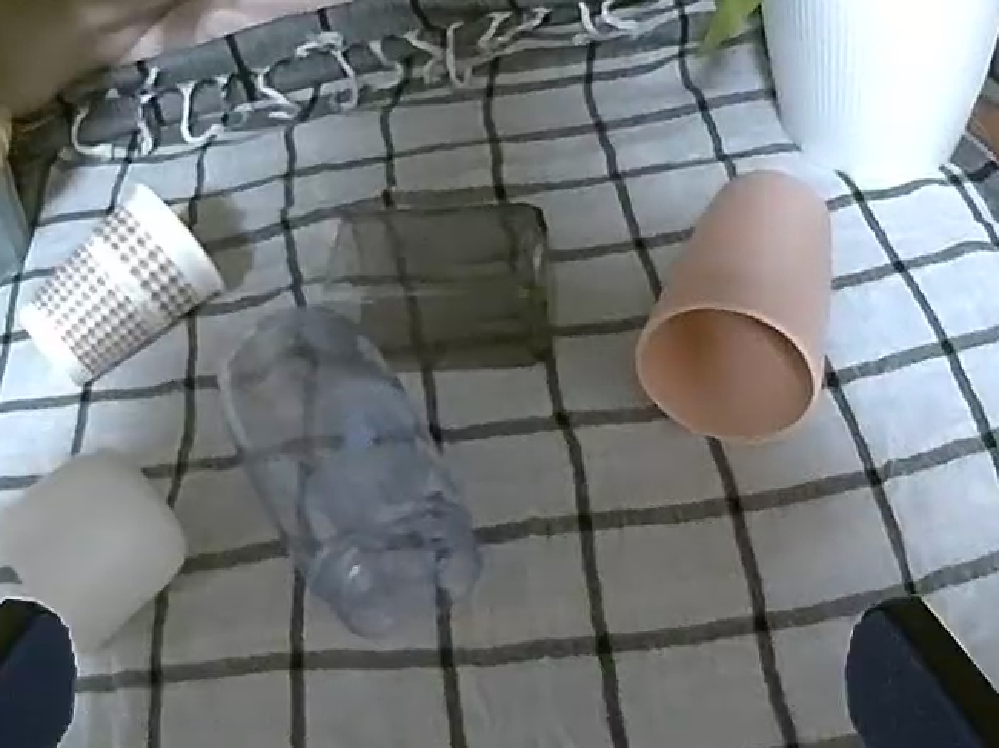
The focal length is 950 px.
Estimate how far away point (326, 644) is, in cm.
35.2
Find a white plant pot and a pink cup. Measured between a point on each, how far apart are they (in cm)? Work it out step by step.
White plant pot: pixel (887, 49), depth: about 40.4 cm
Pink cup: pixel (741, 306), depth: about 33.6 cm
Offset across the image: about 16.1 cm
Depth offset = 40.4 - 33.6 = 6.8 cm
Distance = sqrt(offset across the image^2 + depth offset^2) = sqrt(16.1^2 + 6.8^2) = 17.5 cm
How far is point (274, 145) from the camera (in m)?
0.58
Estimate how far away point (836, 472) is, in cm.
36.0
